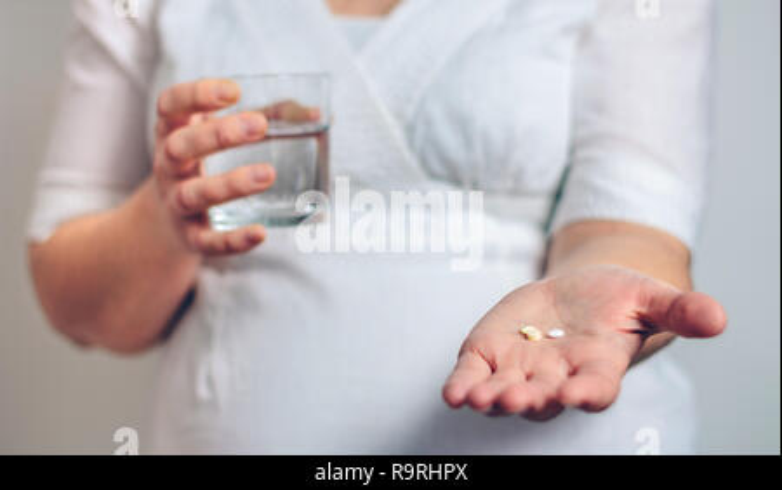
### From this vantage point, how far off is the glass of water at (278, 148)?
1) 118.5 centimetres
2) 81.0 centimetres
2

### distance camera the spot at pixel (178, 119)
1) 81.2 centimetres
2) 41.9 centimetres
1

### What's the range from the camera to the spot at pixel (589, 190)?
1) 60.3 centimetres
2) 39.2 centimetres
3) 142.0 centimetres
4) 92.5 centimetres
4

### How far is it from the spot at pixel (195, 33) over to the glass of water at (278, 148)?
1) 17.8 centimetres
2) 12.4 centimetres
1

